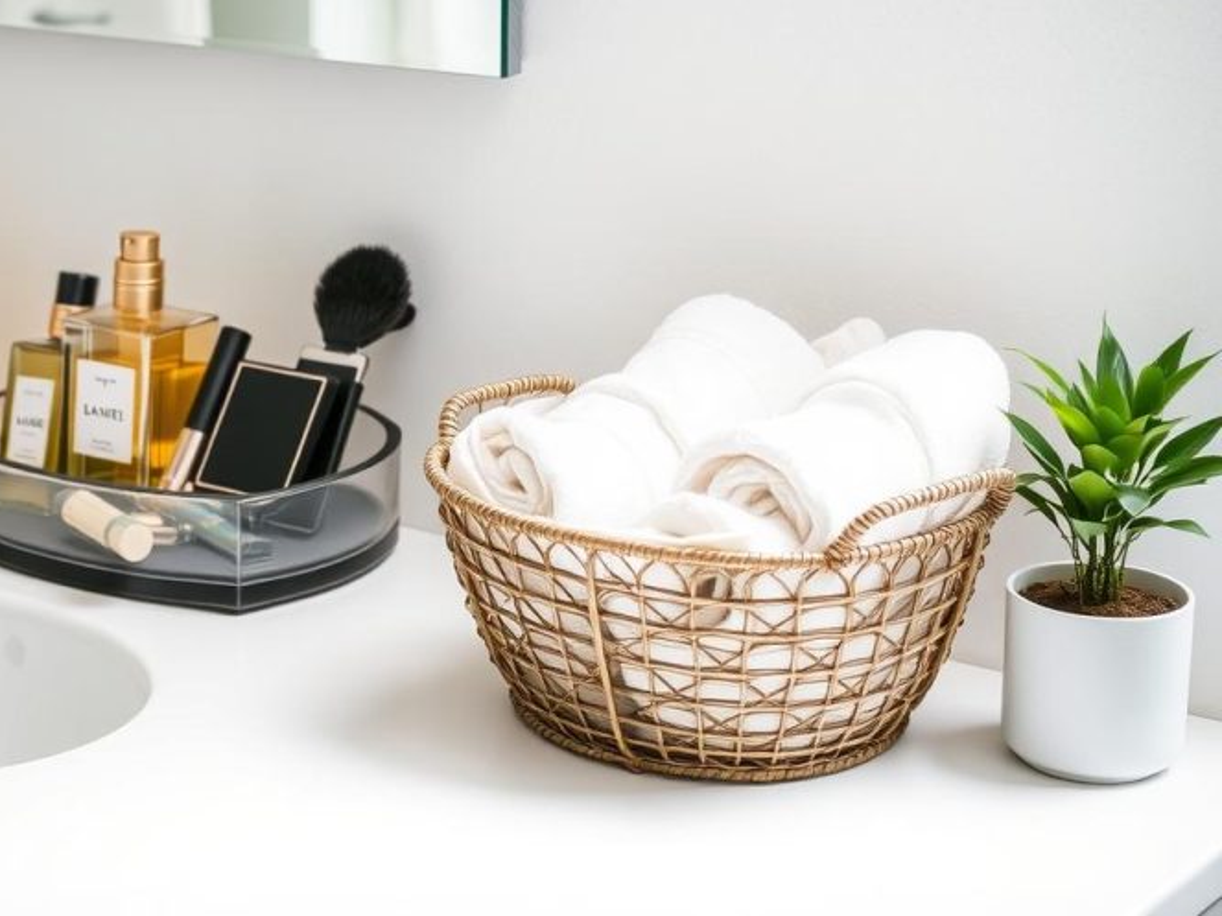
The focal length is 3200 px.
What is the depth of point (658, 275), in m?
1.713
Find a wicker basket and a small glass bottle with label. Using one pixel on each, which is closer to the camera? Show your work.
Wicker basket: pixel (714, 625), depth ≈ 144.7 cm
Small glass bottle with label: pixel (133, 373), depth ≈ 176.9 cm
Comparison: 144.7 < 176.9
Answer: wicker basket
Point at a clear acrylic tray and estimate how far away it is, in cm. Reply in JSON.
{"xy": [187, 522], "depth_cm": 170.8}
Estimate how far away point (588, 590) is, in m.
1.452
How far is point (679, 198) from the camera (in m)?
1.695
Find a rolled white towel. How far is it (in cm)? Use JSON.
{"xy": [638, 417], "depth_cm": 154.1}
